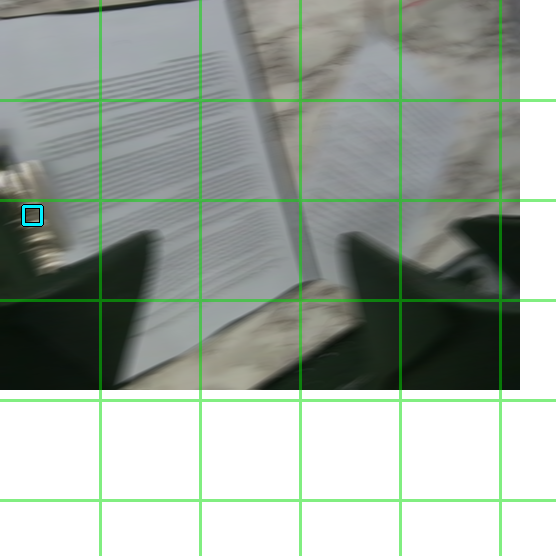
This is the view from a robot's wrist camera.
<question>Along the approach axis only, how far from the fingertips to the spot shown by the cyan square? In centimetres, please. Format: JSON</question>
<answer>{"answer_cm": 6.1}</answer>
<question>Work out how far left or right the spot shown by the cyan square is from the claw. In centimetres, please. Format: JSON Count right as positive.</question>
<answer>{"right_cm": -16.5}</answer>
